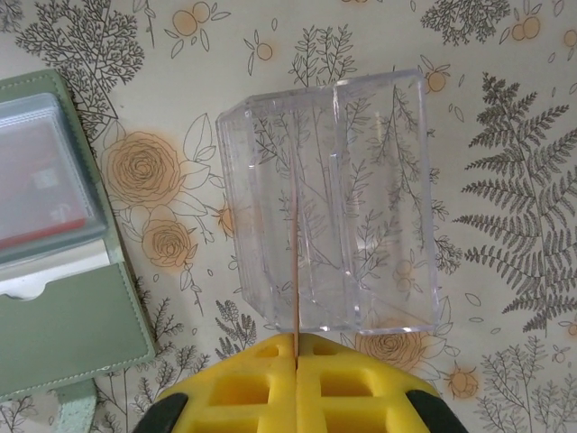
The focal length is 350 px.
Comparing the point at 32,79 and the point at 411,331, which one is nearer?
the point at 32,79

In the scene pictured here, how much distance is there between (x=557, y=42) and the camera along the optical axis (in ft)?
0.633

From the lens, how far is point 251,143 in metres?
0.187

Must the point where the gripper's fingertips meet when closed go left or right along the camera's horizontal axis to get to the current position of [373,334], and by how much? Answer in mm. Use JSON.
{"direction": "right", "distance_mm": 47}

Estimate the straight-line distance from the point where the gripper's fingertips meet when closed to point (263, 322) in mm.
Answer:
114

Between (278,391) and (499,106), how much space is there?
201 mm

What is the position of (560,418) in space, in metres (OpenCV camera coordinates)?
(0.176, 0.132, 0.228)

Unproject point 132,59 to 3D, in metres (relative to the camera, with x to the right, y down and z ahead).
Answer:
(-0.081, -0.080, 0.178)

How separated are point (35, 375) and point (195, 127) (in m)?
0.160

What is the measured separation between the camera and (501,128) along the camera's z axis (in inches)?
7.78

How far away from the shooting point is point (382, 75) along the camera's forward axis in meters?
0.188

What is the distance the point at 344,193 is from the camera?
0.640 ft

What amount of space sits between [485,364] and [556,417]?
0.065m

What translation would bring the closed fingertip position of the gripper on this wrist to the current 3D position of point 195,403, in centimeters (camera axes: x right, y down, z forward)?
(-1.7, -0.4, -3.4)

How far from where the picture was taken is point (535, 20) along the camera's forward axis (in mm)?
190

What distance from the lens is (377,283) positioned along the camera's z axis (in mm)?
204

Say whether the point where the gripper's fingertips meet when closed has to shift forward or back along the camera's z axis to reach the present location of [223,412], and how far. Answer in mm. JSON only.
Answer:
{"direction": "back", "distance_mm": 35}

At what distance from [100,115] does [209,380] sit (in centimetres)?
16.4

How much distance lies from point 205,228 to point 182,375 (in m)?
0.089

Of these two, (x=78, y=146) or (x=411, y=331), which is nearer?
(x=78, y=146)

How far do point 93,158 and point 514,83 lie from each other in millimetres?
233

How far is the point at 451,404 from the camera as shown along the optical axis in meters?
0.221

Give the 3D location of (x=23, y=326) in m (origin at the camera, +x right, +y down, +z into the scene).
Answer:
(-0.142, 0.058, 0.185)

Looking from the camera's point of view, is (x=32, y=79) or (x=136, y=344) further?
(x=136, y=344)

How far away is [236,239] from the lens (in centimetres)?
19.5
